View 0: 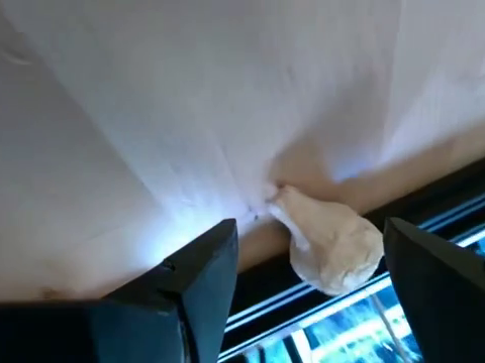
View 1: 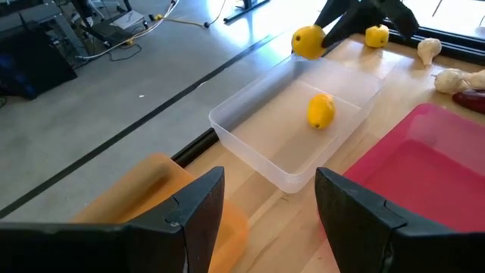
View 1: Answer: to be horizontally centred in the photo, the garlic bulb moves left.
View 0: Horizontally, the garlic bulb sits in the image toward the right.
